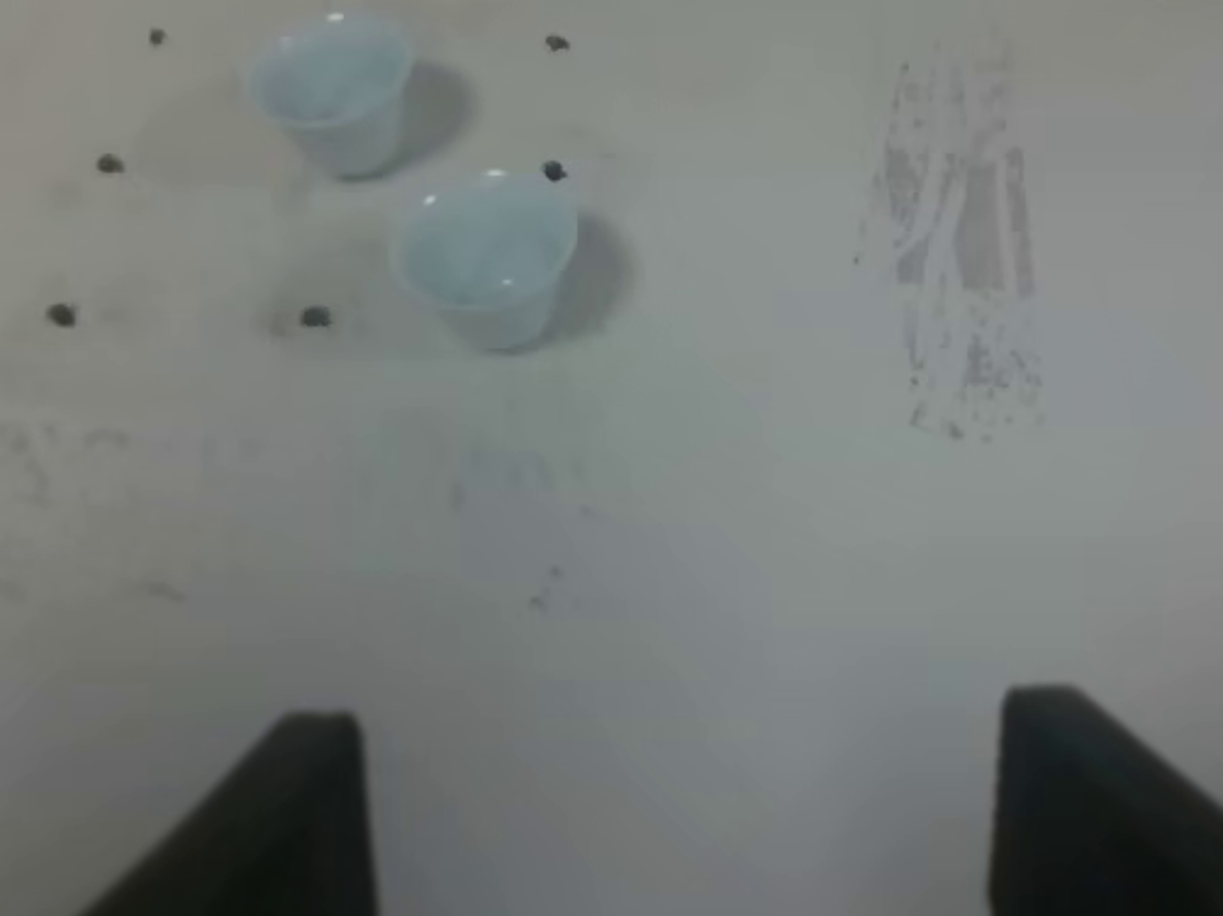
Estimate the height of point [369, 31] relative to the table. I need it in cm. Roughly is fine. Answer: 4 cm
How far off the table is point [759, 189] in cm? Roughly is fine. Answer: 0 cm
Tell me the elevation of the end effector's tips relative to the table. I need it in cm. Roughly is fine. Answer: 25 cm
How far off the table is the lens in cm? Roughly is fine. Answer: 37 cm
